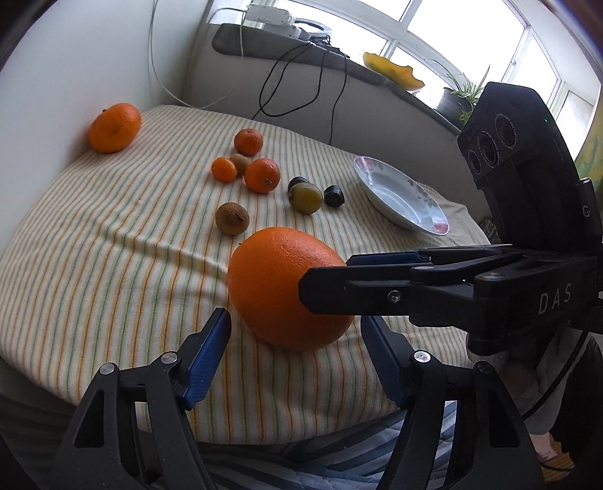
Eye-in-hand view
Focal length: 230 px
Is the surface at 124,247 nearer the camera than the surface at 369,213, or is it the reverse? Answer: the surface at 124,247
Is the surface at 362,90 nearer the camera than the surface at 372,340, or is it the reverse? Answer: the surface at 372,340
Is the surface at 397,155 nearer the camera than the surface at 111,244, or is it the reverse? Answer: the surface at 111,244
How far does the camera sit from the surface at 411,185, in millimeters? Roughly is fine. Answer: 366 mm
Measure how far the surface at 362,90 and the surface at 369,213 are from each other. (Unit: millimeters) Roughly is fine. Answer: 375 mm
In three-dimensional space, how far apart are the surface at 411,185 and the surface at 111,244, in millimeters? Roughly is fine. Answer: 428 mm
